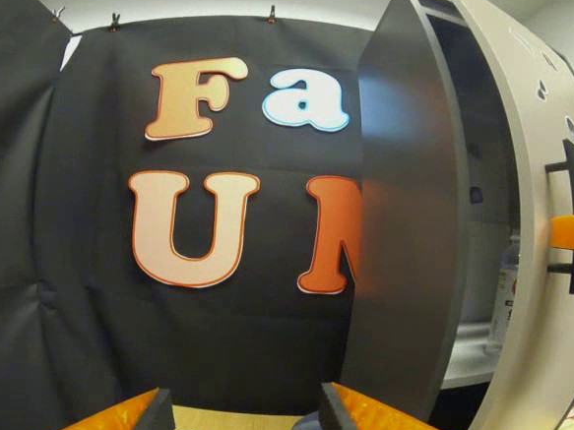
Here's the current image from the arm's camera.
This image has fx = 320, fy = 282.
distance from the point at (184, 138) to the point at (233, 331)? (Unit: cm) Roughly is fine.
approx. 44 cm
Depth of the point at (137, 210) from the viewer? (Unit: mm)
approx. 568 mm
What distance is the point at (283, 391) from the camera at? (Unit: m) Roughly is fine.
approx. 0.53 m
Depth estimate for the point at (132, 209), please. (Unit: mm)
approx. 573 mm
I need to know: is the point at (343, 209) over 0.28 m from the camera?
yes
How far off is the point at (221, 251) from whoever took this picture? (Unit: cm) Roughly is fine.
approx. 56 cm
